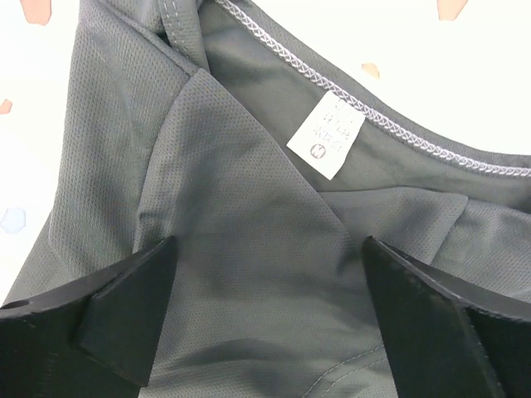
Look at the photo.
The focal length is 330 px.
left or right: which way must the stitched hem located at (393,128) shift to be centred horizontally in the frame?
left
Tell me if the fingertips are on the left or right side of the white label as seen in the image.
left
